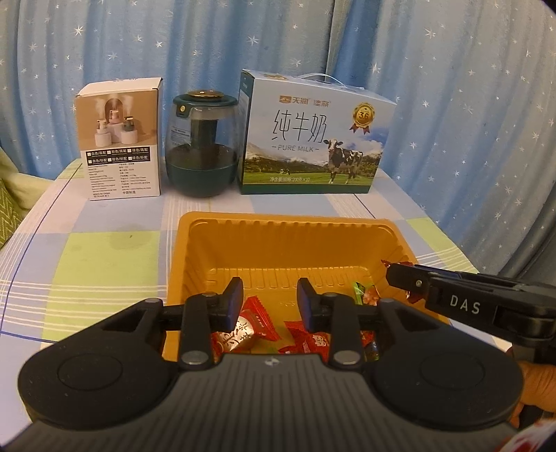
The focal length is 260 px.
Tell me which of point 257,232 and point 349,24 sits nearer to the lens.
Point 257,232.
Relative to the camera, is point 143,274 nearer than point 202,317? Reply YES or NO.
NO.
If I'm looking through this camera, how far away is point 122,223?
Around 34.2cm.
If you measured straight from point 340,268 to point 351,319 with a ruler, what would you get?
Around 26.7cm.
Please determine how far apart point 122,223 and point 349,24 are.
Around 68.6cm.
